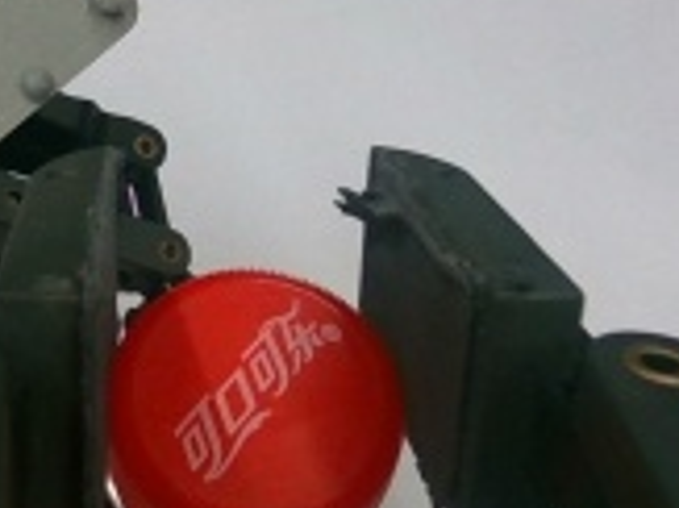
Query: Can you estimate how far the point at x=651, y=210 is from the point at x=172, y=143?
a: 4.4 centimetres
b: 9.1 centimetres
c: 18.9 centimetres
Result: c
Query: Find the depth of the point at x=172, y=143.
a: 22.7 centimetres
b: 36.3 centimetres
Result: b
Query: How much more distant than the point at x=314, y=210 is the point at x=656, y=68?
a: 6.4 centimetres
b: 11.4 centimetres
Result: a
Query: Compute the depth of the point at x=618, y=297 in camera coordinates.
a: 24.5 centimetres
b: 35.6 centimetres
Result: b
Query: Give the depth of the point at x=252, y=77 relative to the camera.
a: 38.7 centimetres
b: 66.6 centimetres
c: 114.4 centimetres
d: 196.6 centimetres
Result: a
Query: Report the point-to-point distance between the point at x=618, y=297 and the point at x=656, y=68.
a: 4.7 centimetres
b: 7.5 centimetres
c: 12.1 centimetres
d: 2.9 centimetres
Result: c
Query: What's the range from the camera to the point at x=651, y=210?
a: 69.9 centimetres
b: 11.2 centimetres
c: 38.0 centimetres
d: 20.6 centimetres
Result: c
